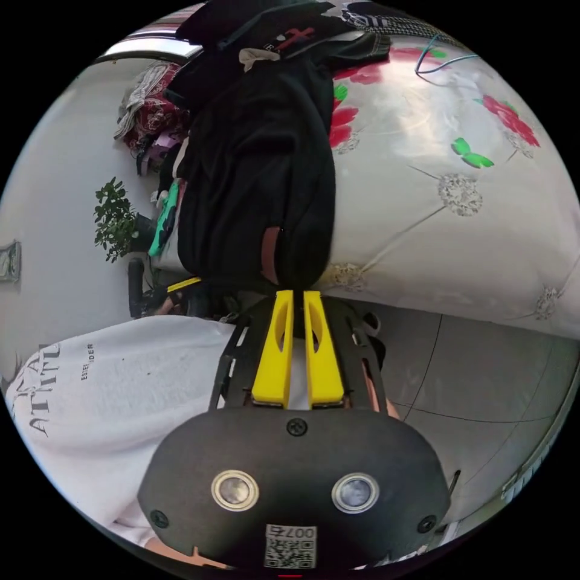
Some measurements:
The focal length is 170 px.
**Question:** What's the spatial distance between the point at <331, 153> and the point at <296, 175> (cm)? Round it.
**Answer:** 4

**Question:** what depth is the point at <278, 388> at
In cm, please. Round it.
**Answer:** 6

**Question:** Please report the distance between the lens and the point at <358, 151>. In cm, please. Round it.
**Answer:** 12

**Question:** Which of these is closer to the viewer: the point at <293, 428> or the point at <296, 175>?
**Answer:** point at <293, 428>

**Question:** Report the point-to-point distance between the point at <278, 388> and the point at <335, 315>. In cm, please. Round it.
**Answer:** 5

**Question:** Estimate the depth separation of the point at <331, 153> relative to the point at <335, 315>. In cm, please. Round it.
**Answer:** 4

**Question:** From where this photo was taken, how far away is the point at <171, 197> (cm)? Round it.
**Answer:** 50

